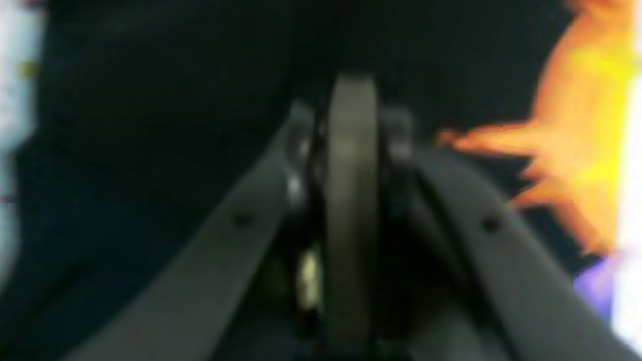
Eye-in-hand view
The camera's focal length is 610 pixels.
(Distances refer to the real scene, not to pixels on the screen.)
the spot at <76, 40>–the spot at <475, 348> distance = 9 inches
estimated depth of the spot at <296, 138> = 4 inches
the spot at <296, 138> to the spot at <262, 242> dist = 1 inch
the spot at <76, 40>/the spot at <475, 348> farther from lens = The spot at <76, 40>
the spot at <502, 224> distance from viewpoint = 3 inches
